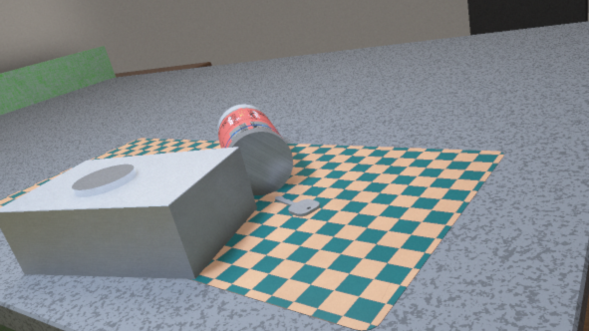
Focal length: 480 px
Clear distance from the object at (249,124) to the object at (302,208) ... 16 mm
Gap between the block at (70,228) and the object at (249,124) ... 11 mm
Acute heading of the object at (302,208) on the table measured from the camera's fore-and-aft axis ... 33°
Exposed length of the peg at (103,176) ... 6 mm
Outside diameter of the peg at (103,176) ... 51 mm
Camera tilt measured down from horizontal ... 20°
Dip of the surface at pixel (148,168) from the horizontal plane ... 0°
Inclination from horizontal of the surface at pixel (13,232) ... 90°
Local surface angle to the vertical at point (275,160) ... 0°
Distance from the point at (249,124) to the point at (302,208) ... 113 mm
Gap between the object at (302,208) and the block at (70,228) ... 19 mm
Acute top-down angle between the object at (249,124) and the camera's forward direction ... 8°
